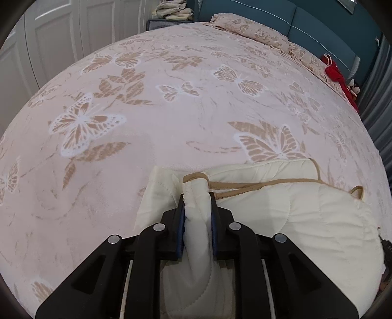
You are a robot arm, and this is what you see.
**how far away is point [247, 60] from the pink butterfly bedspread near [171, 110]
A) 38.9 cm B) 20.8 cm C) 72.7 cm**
A

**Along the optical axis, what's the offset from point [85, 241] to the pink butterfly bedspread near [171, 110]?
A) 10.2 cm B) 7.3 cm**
A

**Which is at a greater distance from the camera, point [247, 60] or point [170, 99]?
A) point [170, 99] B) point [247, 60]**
B

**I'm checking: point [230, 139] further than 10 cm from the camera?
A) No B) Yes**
B

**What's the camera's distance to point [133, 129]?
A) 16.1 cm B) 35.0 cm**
A

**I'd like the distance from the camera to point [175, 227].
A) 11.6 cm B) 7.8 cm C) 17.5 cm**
B

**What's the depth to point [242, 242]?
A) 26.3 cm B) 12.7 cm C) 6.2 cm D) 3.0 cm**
C

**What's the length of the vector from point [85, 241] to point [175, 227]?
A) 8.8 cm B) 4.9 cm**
A

